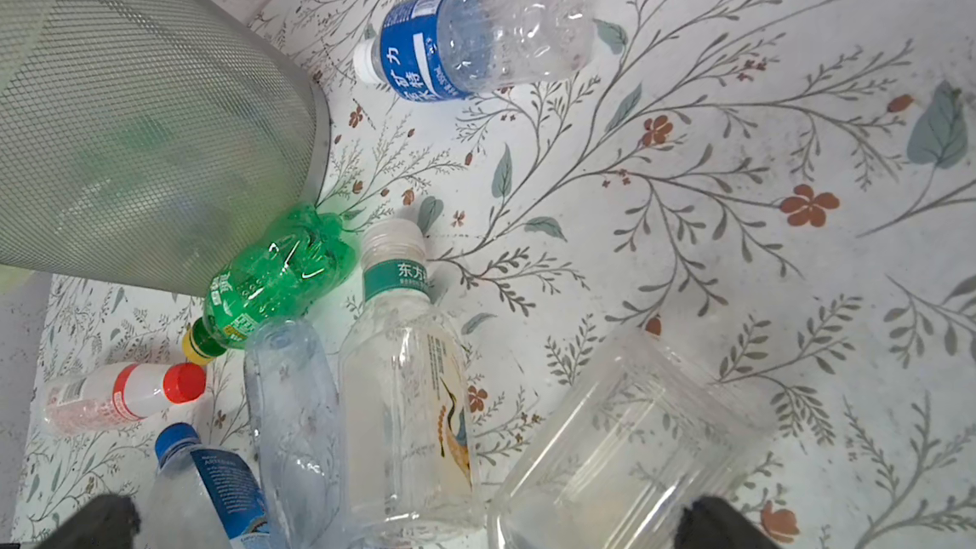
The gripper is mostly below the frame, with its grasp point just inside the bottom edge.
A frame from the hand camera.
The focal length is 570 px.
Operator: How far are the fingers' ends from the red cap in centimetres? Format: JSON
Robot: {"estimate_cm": 44.3}
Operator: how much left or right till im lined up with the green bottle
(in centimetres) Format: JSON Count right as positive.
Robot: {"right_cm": -8.2}
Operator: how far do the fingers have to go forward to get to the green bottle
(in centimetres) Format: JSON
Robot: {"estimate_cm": 27.2}
